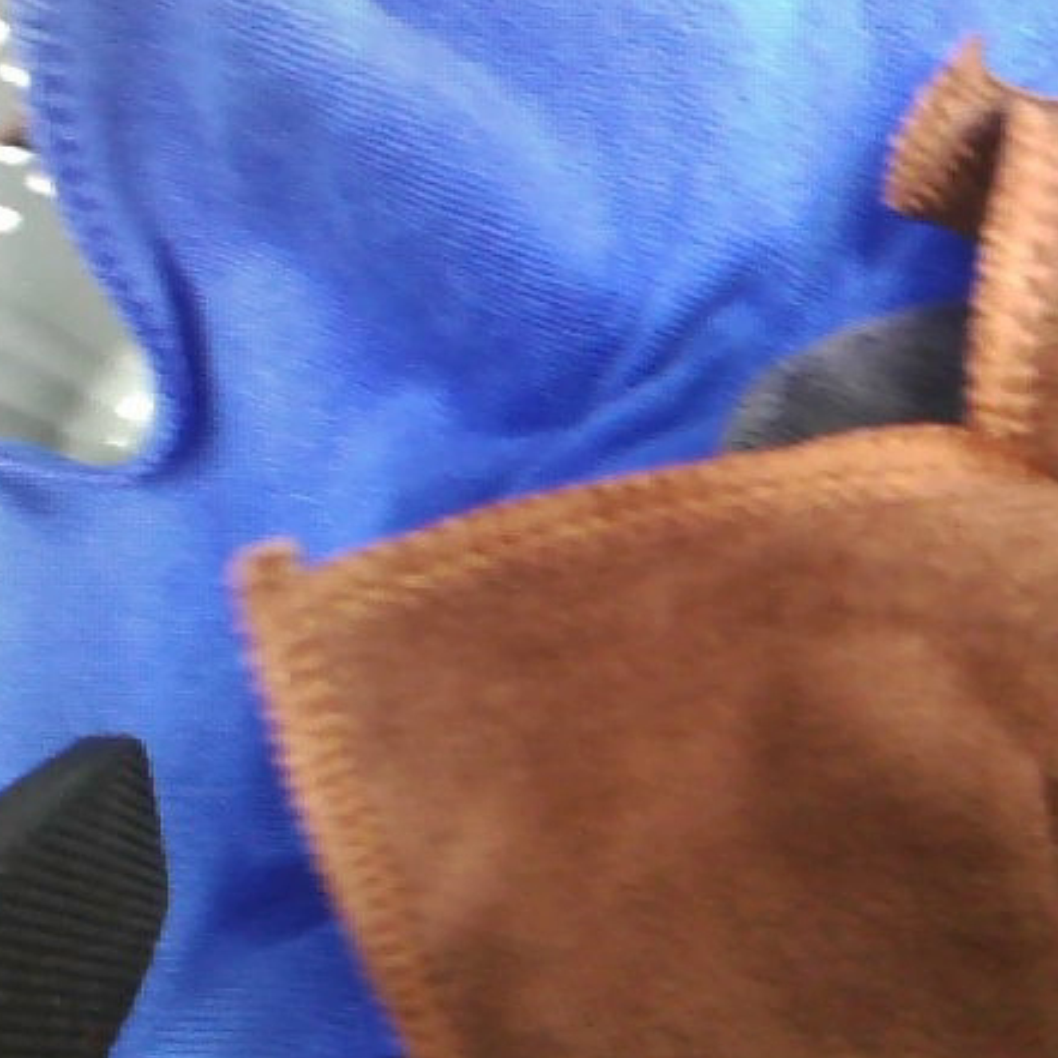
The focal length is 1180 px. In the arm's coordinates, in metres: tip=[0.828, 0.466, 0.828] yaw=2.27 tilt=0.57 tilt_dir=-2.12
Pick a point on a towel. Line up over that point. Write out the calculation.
Towel: at (809, 766)
Where the gripper would land: (611, 805)
Offset right in the image: about 0.020 m
Offset up in the image: about 0.004 m
Image right, in the arm's axes = (cos(yaw), sin(yaw)) = (cos(2.27), sin(2.27)) = (-0.644, 0.765)
Image up, in the arm's axes = (-sin(yaw), cos(yaw)) = (-0.765, -0.644)
Move = offset right * image right + offset up * image up = 0.020 * (-0.644, 0.765) + 0.004 * (-0.765, -0.644) = (-0.016, 0.013) m
Target = tip + move = (0.828, 0.466) + (-0.016, 0.013) = (0.812, 0.479) m
Distance to move = sqrt((-0.016)^2 + 0.013^2) = 0.021 m
Lined up already (within 0.02 m)? 0.021 >= 0.02, so no
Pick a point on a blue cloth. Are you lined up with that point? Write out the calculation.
Blue cloth: at (524, 238)
Where the gripper would land: (611, 805)
Offset right in the image: about -0.019 m
Offset up in the image: about 0.075 m
Image right, in the arm's axes = (cos(yaw), sin(yaw)) = (cos(2.27), sin(2.27)) = (-0.644, 0.765)
Image up, in the arm's axes = (-sin(yaw), cos(yaw)) = (-0.765, -0.644)
Move = offset right * image right + offset up * image up = -0.019 * (-0.644, 0.765) + 0.075 * (-0.765, -0.644) = (-0.045, -0.063) m
Target = tip + move = (0.828, 0.466) + (-0.045, -0.063) = (0.783, 0.403) m
Distance to move = sqrt((-0.045)^2 + (-0.063)^2) = 0.077 m
Lined up (within 0.02 m)? 0.077 >= 0.02, so no
